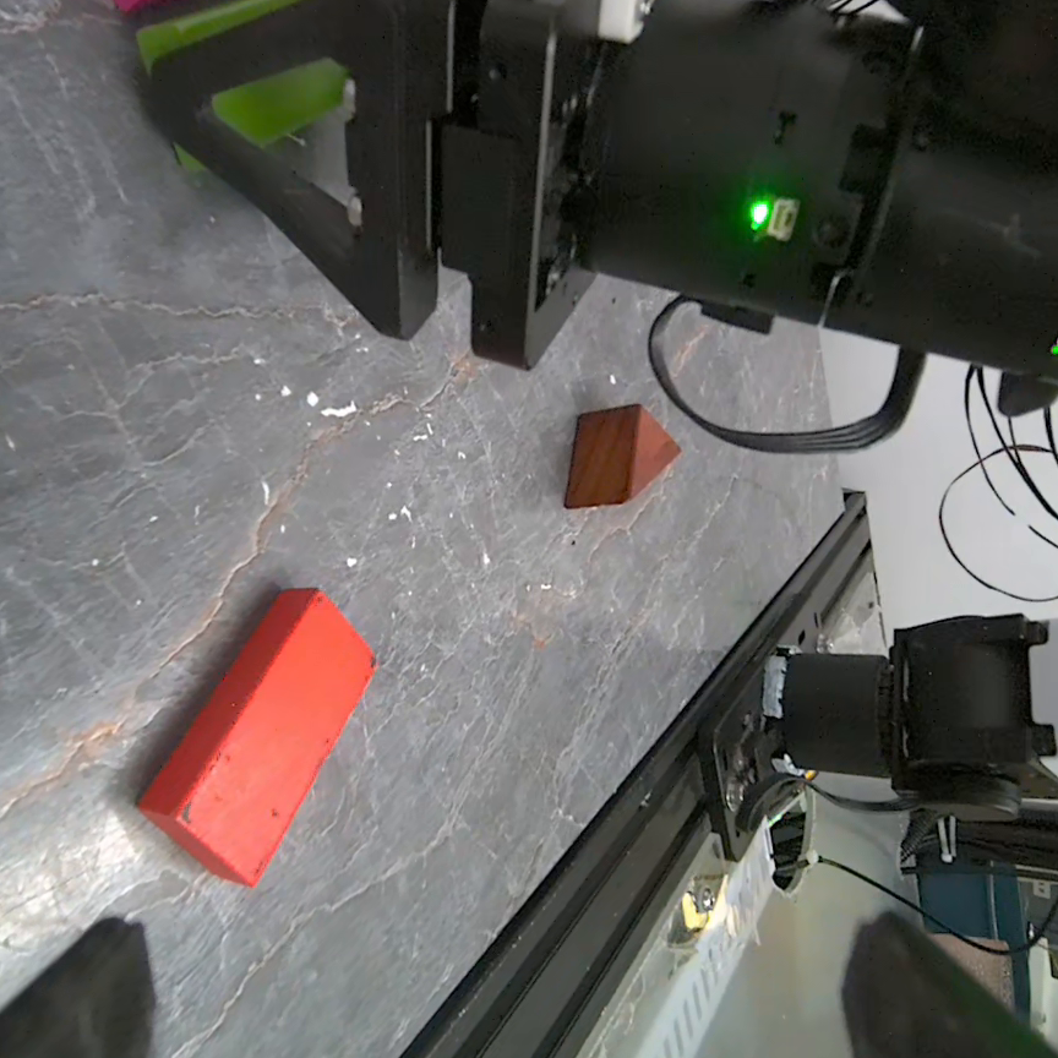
**How much is the width of the red brick at pixel [236, 779] (millimeters)?**
32 mm

**i need the depth for the red brick at pixel [236, 779]
(Unit: millimeters)**
185 mm

